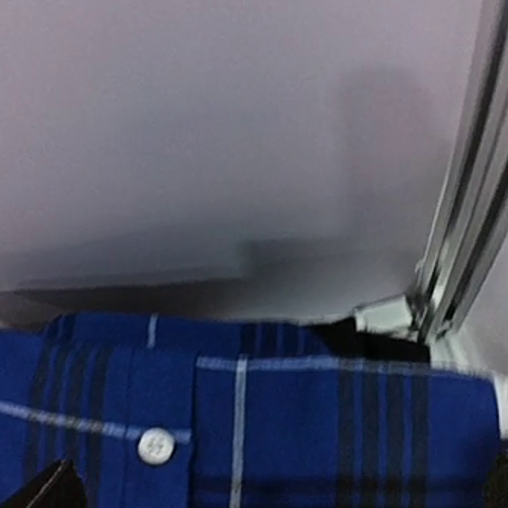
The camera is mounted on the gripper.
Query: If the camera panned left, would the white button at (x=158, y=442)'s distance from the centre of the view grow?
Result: no
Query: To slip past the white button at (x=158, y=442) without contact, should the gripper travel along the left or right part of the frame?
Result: right
